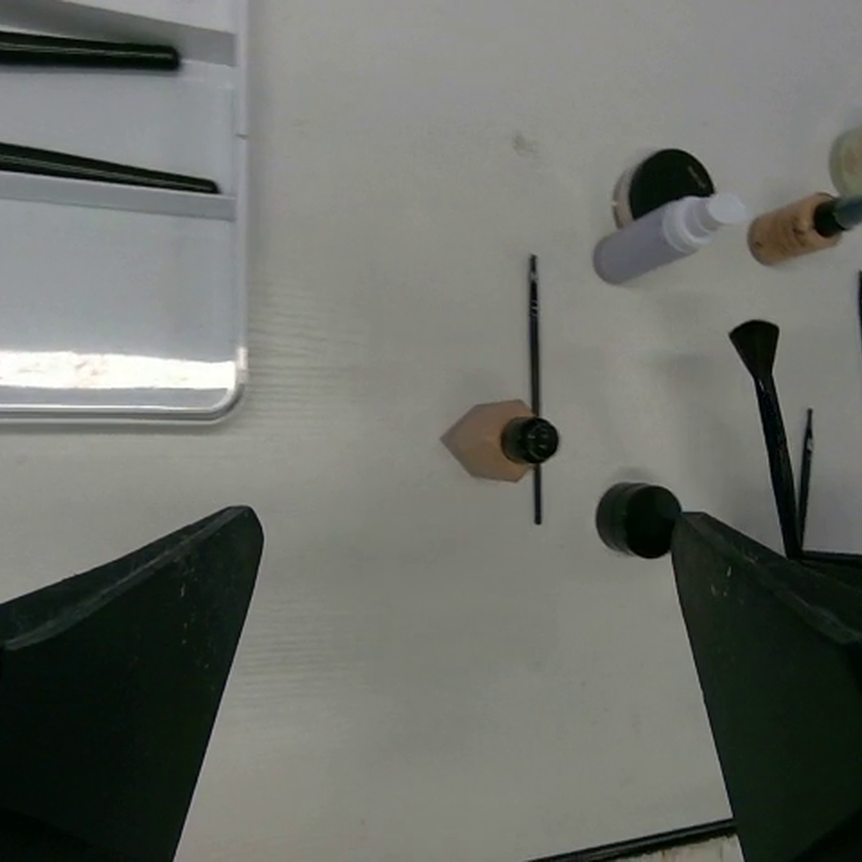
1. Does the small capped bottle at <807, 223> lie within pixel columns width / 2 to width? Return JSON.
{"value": "yes"}
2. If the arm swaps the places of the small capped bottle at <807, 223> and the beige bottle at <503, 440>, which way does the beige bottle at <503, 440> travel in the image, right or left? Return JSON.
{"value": "right"}
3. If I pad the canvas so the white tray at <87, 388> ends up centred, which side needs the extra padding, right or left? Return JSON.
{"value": "left"}
